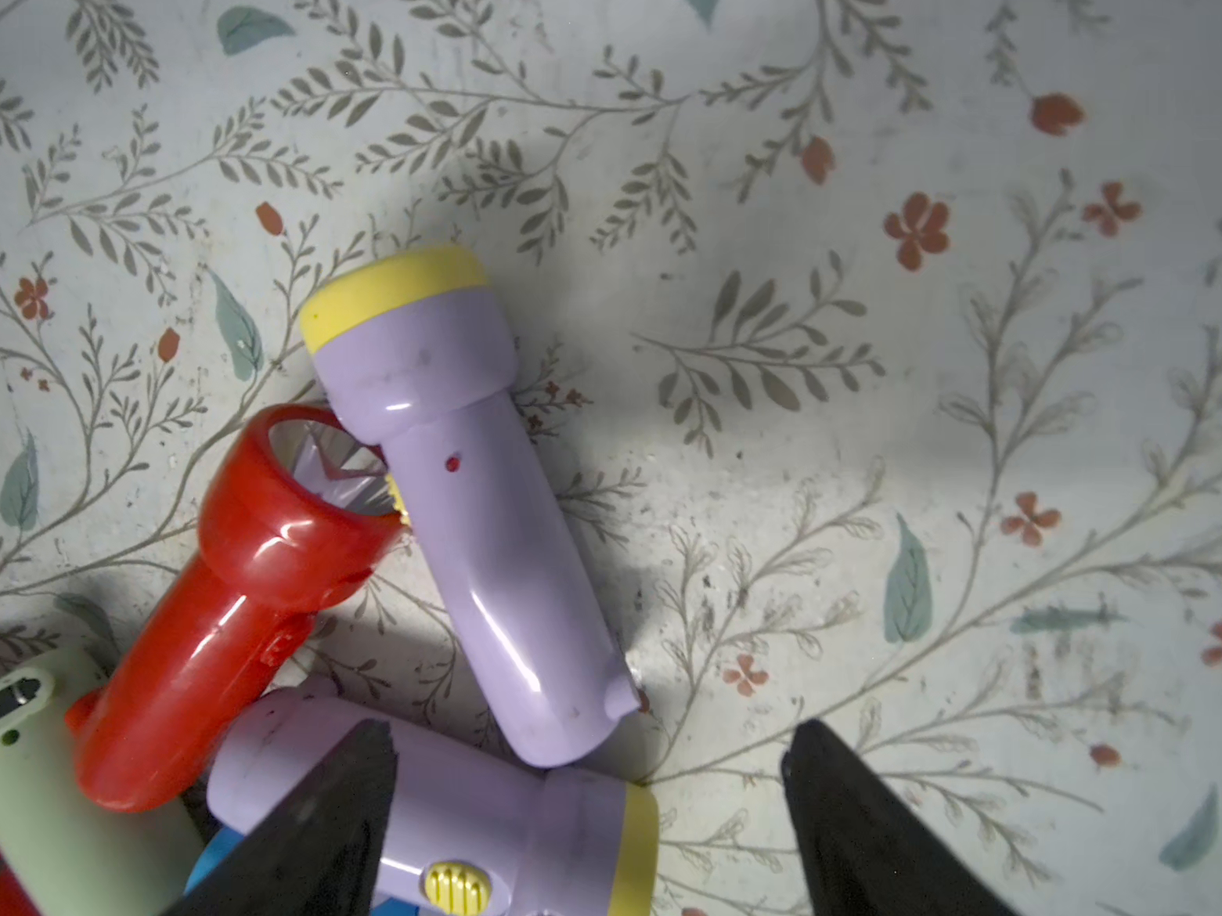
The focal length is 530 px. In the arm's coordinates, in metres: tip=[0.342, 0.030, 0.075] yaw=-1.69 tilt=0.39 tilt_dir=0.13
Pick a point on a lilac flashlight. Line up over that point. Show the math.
Lilac flashlight: at (470, 510)
Going straight down, the gripper lands at: (616, 647)
Offset right in the picture ≈ -0.033 m
Offset up in the picture ≈ 0.035 m
Picture right, in the arm's axes = (cos(yaw), sin(yaw)) = (cos(-1.69), sin(-1.69)) = (-0.119, -0.993)
Picture up, in the arm's axes = (-sin(yaw), cos(yaw)) = (0.993, -0.119)
Move = offset right × picture right + offset up × picture up = -0.033 × (-0.119, -0.993) + 0.035 × (0.993, -0.119) = (0.039, 0.029) m
Target = tip + move = (0.342, 0.030) + (0.039, 0.029) = (0.381, 0.059) m
Distance to move = √(0.039² + 0.029²) = 0.049 m
Lined up before the move (within 0.02 m)? 0.049 ≥ 0.02, so no
